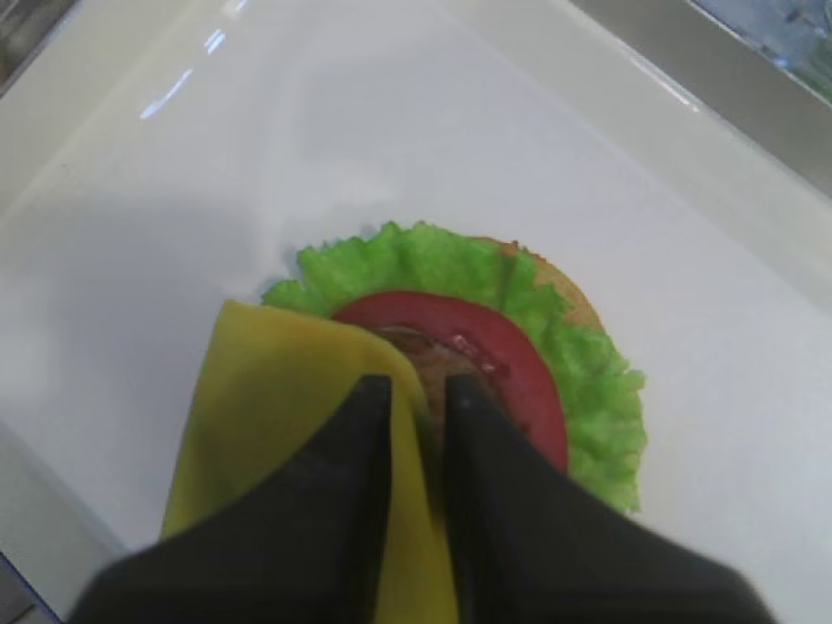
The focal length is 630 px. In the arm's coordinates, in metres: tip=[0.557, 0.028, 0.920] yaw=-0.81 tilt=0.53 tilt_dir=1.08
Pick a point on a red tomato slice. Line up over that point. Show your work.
Red tomato slice: at (512, 356)
Spot straight below the gripper: (460, 402)
Gap right in the picture ≈ 0.017 m
Gap up in the picture ≈ 0.014 m
Picture right, in the arm's axes = (cos(yaw), sin(yaw)) = (cos(-0.81), sin(-0.81)) = (0.689, -0.724)
Picture up, in the arm's axes = (-sin(yaw), cos(yaw)) = (0.724, 0.689)
Move = gap right × picture right + gap up × picture up = 0.017 × (0.689, -0.724) + 0.014 × (0.724, 0.689) = (0.022, -0.003) m
Target = tip + move = (0.557, 0.028) + (0.022, -0.003) = (0.579, 0.025) m
Length of the move = √(0.022² + (-0.003)²) = 0.022 m
Lined up before the move (within 0.02 m)? 0.022 ≥ 0.02, so no
